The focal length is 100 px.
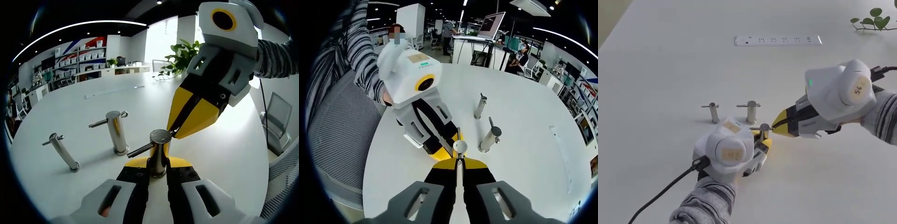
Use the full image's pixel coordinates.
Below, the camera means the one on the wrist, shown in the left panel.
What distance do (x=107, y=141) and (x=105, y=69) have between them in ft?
9.15

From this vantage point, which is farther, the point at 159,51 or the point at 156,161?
the point at 159,51

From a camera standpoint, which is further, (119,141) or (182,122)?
(119,141)

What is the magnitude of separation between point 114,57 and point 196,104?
5.49m

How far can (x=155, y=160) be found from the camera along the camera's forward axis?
94mm

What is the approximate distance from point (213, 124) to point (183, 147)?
4.91 inches

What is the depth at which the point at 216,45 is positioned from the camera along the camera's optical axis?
88mm

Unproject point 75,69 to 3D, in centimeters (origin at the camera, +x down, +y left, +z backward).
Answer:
(-204.5, 367.2, -309.0)

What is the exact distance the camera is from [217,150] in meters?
0.15

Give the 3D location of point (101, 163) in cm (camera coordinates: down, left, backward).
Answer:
(7.3, 7.9, -11.5)

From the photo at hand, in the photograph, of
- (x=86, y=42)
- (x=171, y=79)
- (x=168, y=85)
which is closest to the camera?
(x=168, y=85)

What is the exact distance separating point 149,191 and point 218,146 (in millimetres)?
147

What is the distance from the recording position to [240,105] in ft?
1.31

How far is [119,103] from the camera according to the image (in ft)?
0.96

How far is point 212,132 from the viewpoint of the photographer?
194 millimetres

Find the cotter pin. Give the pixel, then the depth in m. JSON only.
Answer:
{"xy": [140, 150], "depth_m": 0.074}

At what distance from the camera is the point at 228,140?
17.0cm

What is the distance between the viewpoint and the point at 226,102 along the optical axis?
0.254 ft
